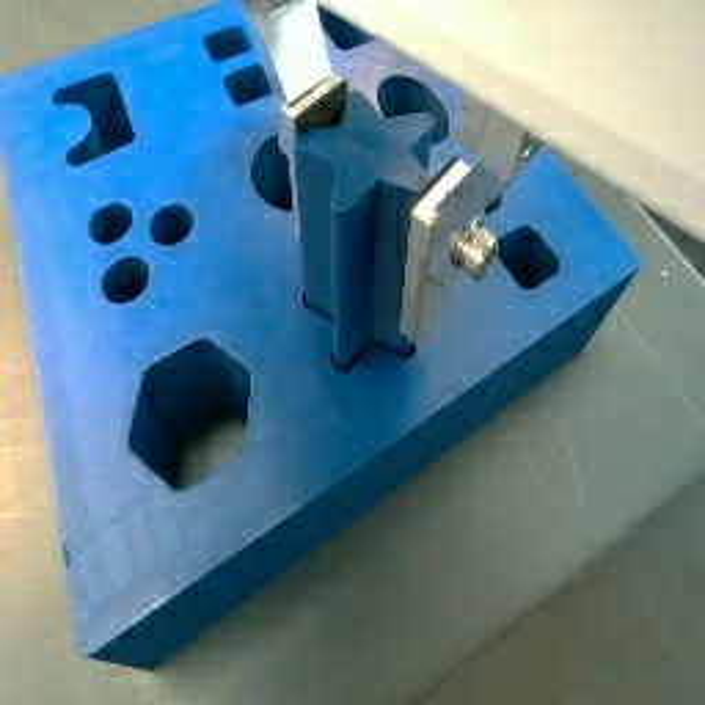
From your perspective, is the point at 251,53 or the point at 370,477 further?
the point at 251,53

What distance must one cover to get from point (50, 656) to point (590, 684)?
0.204 m

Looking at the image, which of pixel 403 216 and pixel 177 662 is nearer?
pixel 403 216

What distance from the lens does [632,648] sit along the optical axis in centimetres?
15.8

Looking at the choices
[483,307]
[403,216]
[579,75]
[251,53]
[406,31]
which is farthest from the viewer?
[251,53]

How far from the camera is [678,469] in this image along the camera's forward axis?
199mm

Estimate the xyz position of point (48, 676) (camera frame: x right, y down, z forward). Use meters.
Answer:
(-0.114, 0.093, 0.163)

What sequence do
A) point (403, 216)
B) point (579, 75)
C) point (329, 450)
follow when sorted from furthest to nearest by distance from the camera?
point (329, 450) > point (403, 216) > point (579, 75)

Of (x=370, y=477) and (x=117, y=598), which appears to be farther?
(x=370, y=477)

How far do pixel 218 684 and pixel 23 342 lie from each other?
0.166 m

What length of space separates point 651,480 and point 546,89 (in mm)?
179

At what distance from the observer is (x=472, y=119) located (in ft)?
0.336

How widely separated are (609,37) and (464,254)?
4.5cm

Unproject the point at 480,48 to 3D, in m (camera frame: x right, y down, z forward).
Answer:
(0.026, -0.044, 0.082)

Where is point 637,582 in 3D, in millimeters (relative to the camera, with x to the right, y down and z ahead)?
(122, 72, 178)

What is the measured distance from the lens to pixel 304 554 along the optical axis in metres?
0.176

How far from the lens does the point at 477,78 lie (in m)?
0.084

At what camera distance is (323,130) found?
12.7cm

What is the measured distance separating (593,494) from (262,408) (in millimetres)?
152

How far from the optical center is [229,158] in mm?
202

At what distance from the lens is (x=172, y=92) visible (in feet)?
0.728

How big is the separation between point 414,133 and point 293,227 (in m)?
0.074

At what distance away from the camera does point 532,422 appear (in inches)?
8.14
